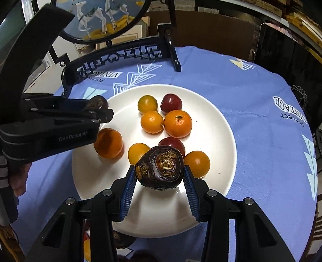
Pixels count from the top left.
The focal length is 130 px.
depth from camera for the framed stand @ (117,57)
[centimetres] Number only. 34.7
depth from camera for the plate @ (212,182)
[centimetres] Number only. 15.7
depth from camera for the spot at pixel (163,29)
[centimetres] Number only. 29.1
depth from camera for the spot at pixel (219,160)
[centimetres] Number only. 17.1
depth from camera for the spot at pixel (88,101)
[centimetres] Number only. 16.2
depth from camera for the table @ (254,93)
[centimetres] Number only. 25.9
